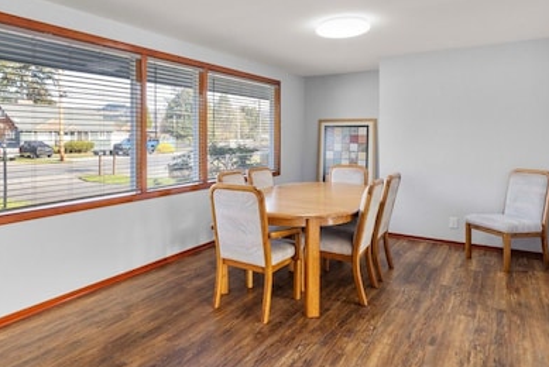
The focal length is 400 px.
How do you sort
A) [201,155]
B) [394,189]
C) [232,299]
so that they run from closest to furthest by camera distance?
[232,299], [394,189], [201,155]

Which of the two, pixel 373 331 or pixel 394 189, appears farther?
pixel 394 189

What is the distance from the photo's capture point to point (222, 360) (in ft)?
7.82

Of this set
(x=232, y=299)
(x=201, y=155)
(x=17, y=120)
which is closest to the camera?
(x=17, y=120)

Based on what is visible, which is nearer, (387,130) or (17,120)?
(17,120)

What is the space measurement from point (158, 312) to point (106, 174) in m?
1.26

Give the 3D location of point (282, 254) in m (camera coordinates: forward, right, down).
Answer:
(3.07, 0.04, 0.51)

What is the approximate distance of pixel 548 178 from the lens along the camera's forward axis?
4.27 m

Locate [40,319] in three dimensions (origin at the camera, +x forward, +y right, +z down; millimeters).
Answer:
(2716, -1652, 950)

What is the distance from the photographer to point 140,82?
140 inches

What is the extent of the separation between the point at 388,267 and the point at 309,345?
5.75 feet

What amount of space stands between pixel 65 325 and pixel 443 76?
461 centimetres

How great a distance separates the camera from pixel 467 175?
192 inches

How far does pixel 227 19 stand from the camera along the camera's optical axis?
3280mm

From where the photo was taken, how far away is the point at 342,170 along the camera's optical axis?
505 centimetres

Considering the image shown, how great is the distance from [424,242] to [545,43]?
2.51 meters

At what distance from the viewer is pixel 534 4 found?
3175 millimetres

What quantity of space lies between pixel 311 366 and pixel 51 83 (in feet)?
8.57

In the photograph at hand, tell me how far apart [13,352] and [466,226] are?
412cm

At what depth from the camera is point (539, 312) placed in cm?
324

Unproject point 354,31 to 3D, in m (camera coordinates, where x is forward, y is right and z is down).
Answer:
(3.34, 0.66, -1.29)

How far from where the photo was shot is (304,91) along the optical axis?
6605 millimetres

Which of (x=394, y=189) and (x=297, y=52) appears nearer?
(x=394, y=189)
